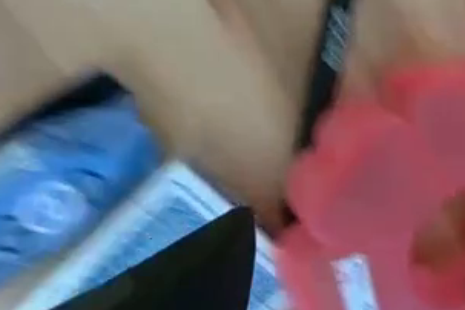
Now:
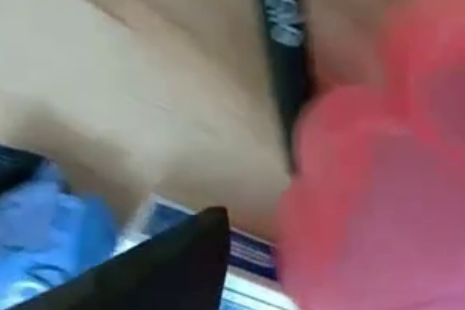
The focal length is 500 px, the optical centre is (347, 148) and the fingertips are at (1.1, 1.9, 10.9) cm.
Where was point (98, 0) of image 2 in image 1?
out of view
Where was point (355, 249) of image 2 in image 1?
[352, 192]
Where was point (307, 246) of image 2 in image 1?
[320, 185]
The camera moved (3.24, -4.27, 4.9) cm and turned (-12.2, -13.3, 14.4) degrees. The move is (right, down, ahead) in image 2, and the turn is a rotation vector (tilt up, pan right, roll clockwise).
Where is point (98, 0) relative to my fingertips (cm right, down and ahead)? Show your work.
In image 1: out of view, so can't triangulate
Depth ~ 10.8 cm
Right of the camera = (x - centre x) * depth / focal length = (98 - 347) * 10.8 / 500 = -5.4 cm
Down from the camera = (y - centre y) * depth / focal length = (0 - 148) * 10.8 / 500 = -3.2 cm
From the fingertips = (right, down, depth) - fingertips = (-5.4, -3.2, 10.8) - (1.1, 1.9, 10.9) = (-6.5, -5.1, -0.1) cm
Between the fingers? no
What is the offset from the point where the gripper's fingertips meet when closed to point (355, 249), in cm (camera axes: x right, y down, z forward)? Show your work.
In image 1: (352, 192)
Lens distortion: small
Without the rotation = (352, 192) rotated by (12.2, 13.3, -14.4) degrees = (468, 68)
Disparity in y = 68 - 249 = -181 px
Pixels from centre = 68 - 148 = -80 px
Depth = (focal length * move down - pixels from centre * move ahead) / disparity = (500 * (-4.27) - (-80) * 4.9) / (-181) = (-2135 - (-392)) / (-181) = -1743 / (-181) = 9.6 cm
Right of the camera = (x - centre x) * depth / focal length = (355 - 347) * 9.6 / 500 = 0.2 cm
Down from the camera = (y - centre y) * depth / focal length = (249 - 148) * 9.6 / 500 = 1.9 cm
From the fingertips = (right, down, depth) - fingertips = (0.2, 1.9, 9.6) - (1.1, 1.9, 10.9) = (-0.9, 0.0, -1.3) cm
Between the fingers? yes
